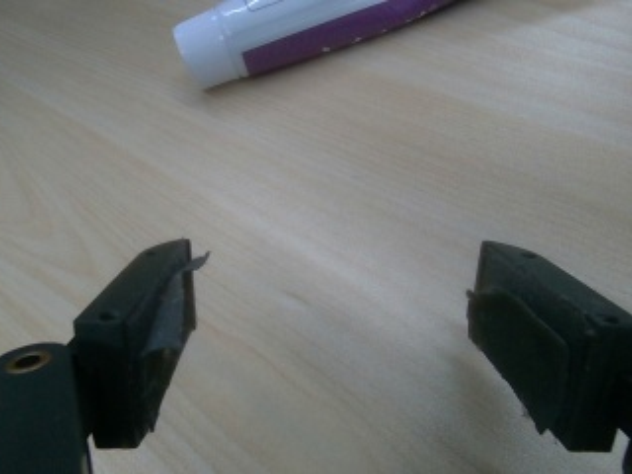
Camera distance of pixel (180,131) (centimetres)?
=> Its depth is about 18.2 centimetres.
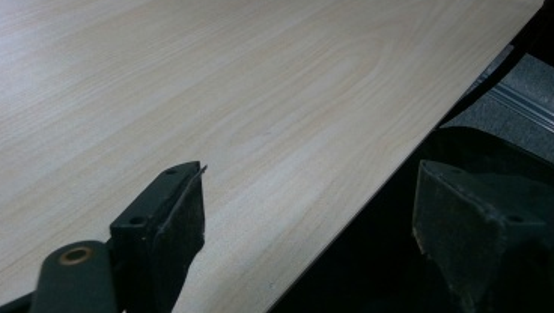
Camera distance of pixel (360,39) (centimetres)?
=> Its depth is about 21.5 centimetres.
